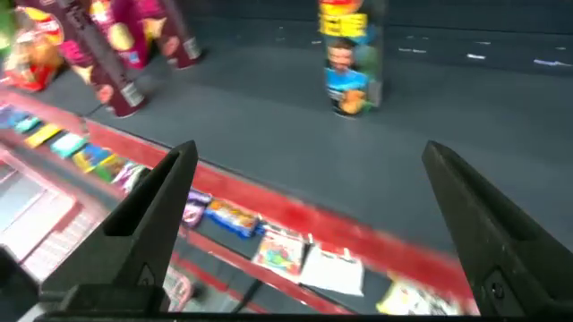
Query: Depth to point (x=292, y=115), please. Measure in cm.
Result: That's 42.0 centimetres.
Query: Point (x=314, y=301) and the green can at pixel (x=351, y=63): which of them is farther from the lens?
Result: Point (x=314, y=301) is deeper.
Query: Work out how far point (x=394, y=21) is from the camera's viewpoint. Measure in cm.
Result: 43.6 centimetres, roughly.
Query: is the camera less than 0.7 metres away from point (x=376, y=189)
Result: yes
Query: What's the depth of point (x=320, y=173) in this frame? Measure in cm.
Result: 33.9 centimetres.
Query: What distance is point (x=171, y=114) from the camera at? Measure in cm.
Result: The depth is 47.8 centimetres.
